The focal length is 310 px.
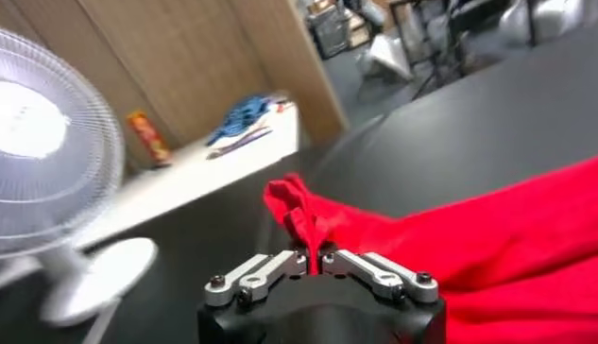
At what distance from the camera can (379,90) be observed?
3.197 m

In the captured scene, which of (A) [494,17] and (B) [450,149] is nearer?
(B) [450,149]

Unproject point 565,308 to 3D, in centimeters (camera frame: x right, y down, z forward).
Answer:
(19.0, 9.7, 21.9)

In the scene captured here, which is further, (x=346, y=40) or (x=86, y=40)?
(x=346, y=40)

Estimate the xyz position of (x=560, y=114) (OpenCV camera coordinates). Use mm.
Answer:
(318, -69, 373)

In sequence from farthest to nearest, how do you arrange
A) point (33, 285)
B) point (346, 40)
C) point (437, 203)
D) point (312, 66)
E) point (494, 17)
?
point (346, 40) > point (494, 17) > point (312, 66) > point (33, 285) > point (437, 203)

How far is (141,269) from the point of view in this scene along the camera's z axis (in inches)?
20.84

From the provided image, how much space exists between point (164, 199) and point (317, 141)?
2.047 ft

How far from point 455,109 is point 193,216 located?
52.1cm

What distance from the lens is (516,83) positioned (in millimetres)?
477

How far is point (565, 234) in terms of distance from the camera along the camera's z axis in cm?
23.5

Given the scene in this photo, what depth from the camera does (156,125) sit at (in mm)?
1347

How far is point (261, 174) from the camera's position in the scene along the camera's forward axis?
644 millimetres

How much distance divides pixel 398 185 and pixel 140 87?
1.225 meters

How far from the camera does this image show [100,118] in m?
0.525

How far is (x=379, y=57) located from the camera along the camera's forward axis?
2955mm

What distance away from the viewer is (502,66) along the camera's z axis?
54.7cm

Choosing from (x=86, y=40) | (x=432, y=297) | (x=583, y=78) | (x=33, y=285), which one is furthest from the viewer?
(x=86, y=40)

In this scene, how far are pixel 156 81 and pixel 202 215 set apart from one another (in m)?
0.901

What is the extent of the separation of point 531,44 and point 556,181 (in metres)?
2.395

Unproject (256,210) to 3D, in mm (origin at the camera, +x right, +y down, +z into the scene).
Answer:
(-72, 65, 529)

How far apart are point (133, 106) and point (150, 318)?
3.680 ft

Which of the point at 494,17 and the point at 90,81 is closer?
the point at 90,81
